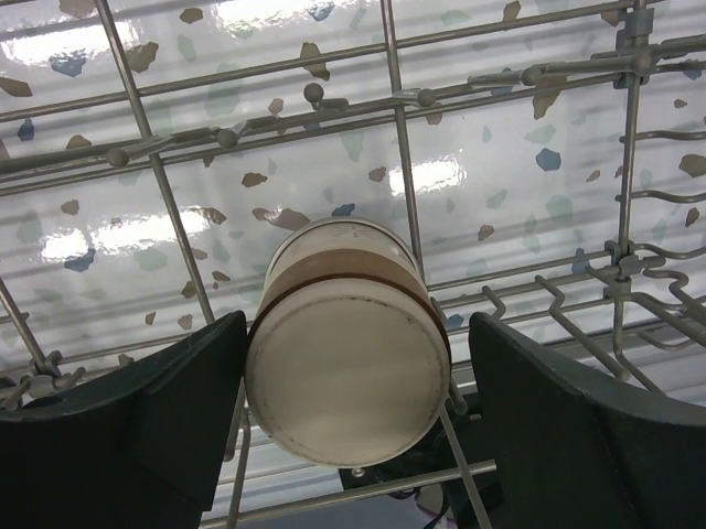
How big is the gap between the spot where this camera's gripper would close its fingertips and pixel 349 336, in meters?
0.019

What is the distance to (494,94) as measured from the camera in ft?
0.745

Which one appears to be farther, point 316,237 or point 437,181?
point 437,181

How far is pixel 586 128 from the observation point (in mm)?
240

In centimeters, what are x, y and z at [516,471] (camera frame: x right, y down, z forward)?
(3.7, 4.7, 10.1)

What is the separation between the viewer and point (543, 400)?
3.41 inches

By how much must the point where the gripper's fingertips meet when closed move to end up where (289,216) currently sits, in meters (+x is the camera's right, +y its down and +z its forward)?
(-0.039, -0.048, 0.093)

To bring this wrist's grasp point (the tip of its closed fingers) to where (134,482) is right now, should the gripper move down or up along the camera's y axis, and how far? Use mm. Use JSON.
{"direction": "down", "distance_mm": 18}

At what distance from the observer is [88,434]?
0.062 meters

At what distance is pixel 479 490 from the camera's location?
25.1 centimetres

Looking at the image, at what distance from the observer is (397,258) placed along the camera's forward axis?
0.556 feet

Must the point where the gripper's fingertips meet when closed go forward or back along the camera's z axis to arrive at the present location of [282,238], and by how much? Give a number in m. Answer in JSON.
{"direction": "forward", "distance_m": 0.097}

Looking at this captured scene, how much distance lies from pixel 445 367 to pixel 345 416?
35 millimetres

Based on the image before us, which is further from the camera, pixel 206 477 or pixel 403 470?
pixel 403 470

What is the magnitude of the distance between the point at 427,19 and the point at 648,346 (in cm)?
26.2

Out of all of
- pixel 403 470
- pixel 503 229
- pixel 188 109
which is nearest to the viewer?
pixel 188 109

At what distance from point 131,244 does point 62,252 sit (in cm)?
3.8

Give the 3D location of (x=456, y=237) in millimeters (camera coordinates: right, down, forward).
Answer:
(56, -20, 258)

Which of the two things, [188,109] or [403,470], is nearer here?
[188,109]

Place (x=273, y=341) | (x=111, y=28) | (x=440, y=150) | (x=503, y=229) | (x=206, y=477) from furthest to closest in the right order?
(x=503, y=229), (x=440, y=150), (x=111, y=28), (x=273, y=341), (x=206, y=477)

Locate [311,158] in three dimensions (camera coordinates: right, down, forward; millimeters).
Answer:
(-27, -60, 231)

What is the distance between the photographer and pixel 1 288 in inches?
7.91

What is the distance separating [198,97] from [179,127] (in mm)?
18

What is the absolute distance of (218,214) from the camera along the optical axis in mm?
238

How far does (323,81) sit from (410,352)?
15.0 centimetres

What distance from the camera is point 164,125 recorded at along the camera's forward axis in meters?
0.217

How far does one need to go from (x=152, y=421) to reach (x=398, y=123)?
0.616 ft
